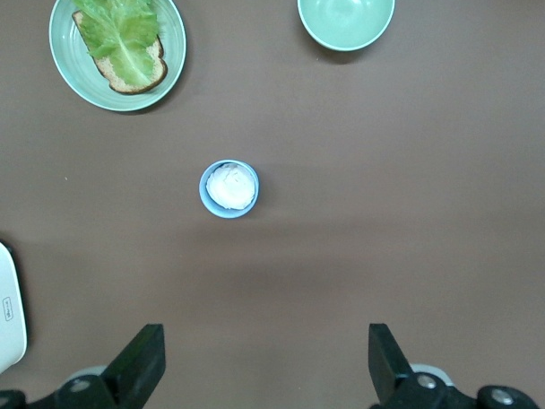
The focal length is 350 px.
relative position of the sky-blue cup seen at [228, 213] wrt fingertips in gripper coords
84 mm left, 9 mm up and 370 mm forward
